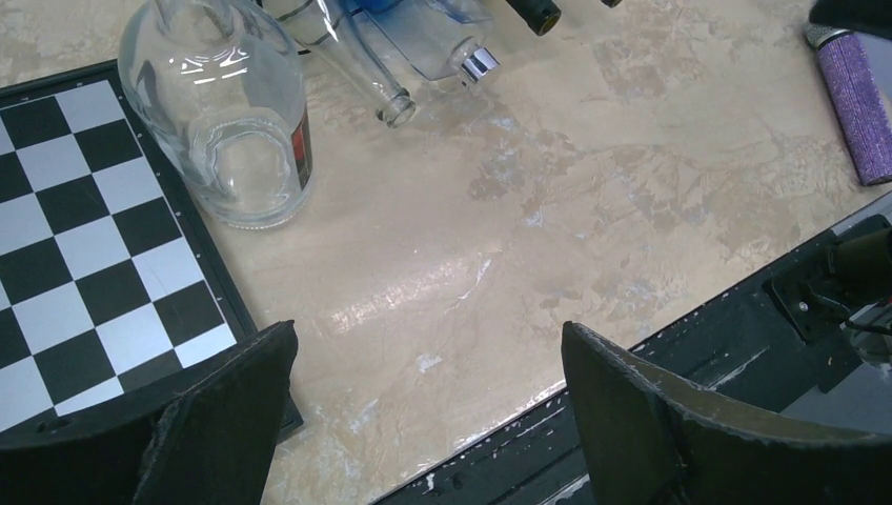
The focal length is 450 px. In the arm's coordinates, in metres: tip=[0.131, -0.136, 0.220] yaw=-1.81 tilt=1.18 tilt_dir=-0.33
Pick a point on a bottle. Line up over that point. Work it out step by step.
Bottle: pixel (208, 60)
Spot straight below the gripper: (384, 377)
Offset right in the image ≈ -0.102 m
Offset up in the image ≈ 0.135 m
Image right, in the arm's axes = (cos(yaw), sin(yaw)) = (cos(-1.81), sin(-1.81)) = (-0.237, -0.972)
Image up, in the arm's axes = (-sin(yaw), cos(yaw)) = (0.972, -0.237)
Move = offset right · image right + offset up · image up = -0.102 · (-0.237, -0.972) + 0.135 · (0.972, -0.237) = (0.155, 0.067) m
Goal = tip + move = (0.131, -0.136) + (0.155, 0.067) = (0.286, -0.069) m
Distance to move = √(0.155² + 0.067²) = 0.169 m
Lined up before moving (within 0.02 m)? 0.169 ≥ 0.02, so no
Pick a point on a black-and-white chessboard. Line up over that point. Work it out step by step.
Black-and-white chessboard: pixel (122, 309)
Spot straight below the gripper: (384, 377)
Offset right in the image ≈ -0.178 m
Offset up in the image ≈ 0.039 m
Image right, in the arm's axes = (cos(yaw), sin(yaw)) = (cos(-1.81), sin(-1.81)) = (-0.237, -0.972)
Image up, in the arm's axes = (-sin(yaw), cos(yaw)) = (0.972, -0.237)
Move = offset right · image right + offset up · image up = -0.178 · (-0.237, -0.972) + 0.039 · (0.972, -0.237) = (0.080, 0.164) m
Goal = tip + move = (0.131, -0.136) + (0.080, 0.164) = (0.211, 0.028) m
Distance to move = √(0.080² + 0.164²) = 0.182 m
Lined up before moving (within 0.02 m)? 0.182 ≥ 0.02, so no
